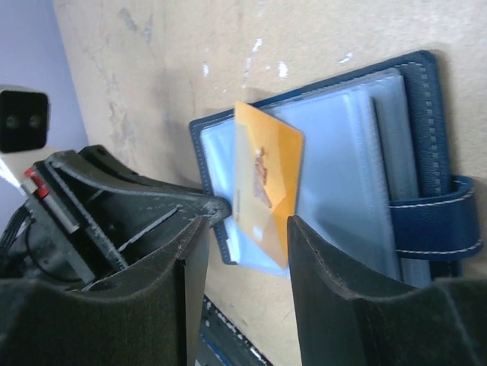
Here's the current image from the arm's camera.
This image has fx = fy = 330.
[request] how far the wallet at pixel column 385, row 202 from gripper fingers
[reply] 6.0 centimeters
